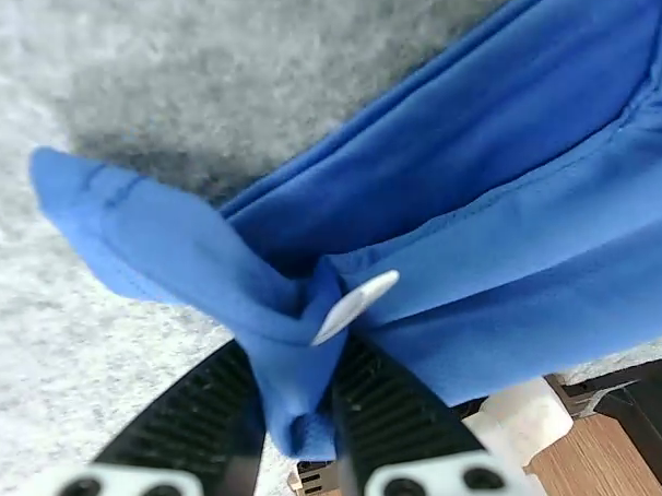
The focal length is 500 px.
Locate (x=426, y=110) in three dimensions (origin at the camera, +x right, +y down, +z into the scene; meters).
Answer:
(0.019, -0.027, 0.098)

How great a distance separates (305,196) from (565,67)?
0.188 feet

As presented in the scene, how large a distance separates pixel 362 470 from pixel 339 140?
6.2 centimetres

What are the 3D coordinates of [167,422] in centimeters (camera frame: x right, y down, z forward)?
(-2.9, 3.1, 8.9)

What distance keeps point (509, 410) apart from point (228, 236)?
0.631ft

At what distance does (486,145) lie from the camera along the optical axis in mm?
107

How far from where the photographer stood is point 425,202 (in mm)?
113

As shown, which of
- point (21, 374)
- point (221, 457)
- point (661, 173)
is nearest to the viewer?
point (221, 457)

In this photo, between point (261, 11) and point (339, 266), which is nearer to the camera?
point (261, 11)

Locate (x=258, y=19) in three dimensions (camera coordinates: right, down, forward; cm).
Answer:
(-1.3, -3.9, 8.5)

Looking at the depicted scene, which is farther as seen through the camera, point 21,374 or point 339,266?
point 21,374

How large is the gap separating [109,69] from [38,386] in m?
0.10

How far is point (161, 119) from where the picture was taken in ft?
0.31

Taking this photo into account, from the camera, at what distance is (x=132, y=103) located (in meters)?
0.09

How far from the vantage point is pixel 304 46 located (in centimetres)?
9.1

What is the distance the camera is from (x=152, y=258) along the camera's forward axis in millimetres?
87

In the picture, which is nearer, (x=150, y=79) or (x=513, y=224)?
(x=150, y=79)

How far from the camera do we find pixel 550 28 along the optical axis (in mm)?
92

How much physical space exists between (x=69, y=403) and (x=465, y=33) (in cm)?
15.0

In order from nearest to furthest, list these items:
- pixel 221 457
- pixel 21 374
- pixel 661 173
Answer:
pixel 221 457 → pixel 661 173 → pixel 21 374

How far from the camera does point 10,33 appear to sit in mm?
78

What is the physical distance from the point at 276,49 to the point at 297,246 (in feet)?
0.14

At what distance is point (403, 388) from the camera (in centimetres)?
9.9
